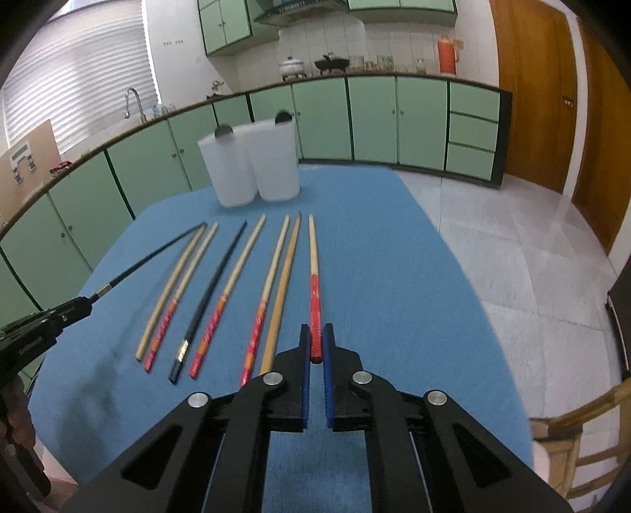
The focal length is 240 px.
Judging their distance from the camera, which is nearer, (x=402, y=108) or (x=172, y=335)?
(x=172, y=335)

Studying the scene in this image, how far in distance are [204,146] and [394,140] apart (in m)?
1.66

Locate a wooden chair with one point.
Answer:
[583, 430]

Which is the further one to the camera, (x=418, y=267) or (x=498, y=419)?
(x=418, y=267)

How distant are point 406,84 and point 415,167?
2.156 feet

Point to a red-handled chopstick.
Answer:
[314,276]

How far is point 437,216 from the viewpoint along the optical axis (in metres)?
1.20

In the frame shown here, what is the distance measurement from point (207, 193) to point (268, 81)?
249.7 cm

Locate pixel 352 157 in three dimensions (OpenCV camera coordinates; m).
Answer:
(0.303, -0.905, 1.818)

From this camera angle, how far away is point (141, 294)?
0.829 feet

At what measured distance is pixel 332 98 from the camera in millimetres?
1519

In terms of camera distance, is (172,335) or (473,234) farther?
(473,234)

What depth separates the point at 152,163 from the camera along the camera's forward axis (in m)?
1.21

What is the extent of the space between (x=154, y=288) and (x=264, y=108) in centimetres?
212.8

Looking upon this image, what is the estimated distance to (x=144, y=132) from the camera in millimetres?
1067

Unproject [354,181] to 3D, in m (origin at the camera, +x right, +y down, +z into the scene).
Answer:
(0.069, -0.153, 0.404)

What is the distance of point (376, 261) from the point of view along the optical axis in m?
0.25

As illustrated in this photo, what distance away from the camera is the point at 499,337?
0.64m

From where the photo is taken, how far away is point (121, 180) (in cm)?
105.0
